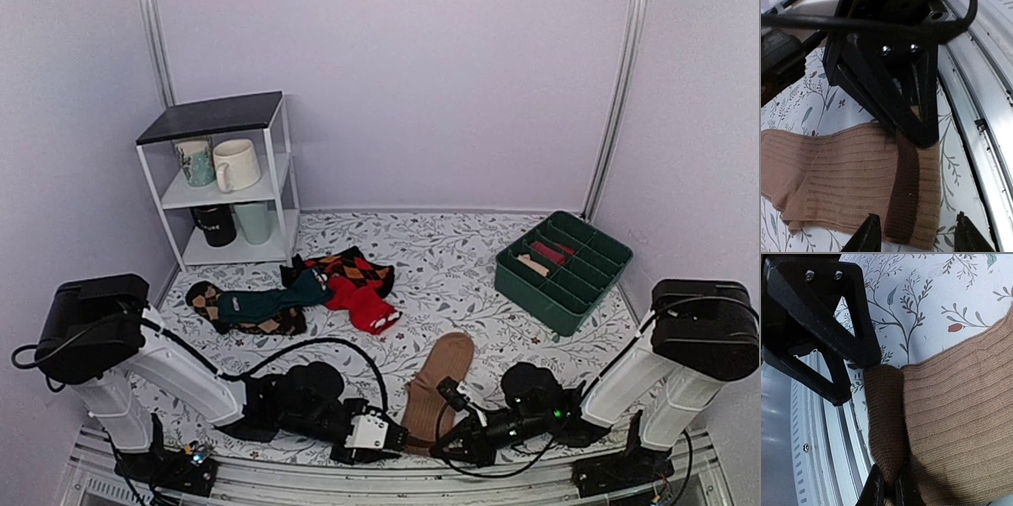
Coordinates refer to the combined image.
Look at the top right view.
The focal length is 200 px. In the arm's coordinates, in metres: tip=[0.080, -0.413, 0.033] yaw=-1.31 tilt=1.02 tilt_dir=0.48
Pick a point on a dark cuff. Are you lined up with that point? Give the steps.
Dark cuff: pixel (904, 191)
Going straight down, the gripper lands at: (927, 225)
Offset right in the picture ≈ -0.013 m
Offset up in the picture ≈ 0.021 m
Picture right, in the arm's axes = (cos(yaw), sin(yaw)) = (cos(-1.31), sin(-1.31)) = (0.258, -0.966)
Picture up, in the arm's axes = (-sin(yaw), cos(yaw)) = (0.966, 0.258)
Move = offset right * picture right + offset up * picture up = -0.013 * (0.258, -0.966) + 0.021 * (0.966, 0.258) = (0.017, 0.018) m
Goal = tip + move = (0.080, -0.413) + (0.017, 0.018) = (0.097, -0.395) m
Distance to move = sqrt(0.017^2 + 0.018^2) = 0.025 m
Lined up (within 0.02 m)? 0.025 >= 0.02, so no
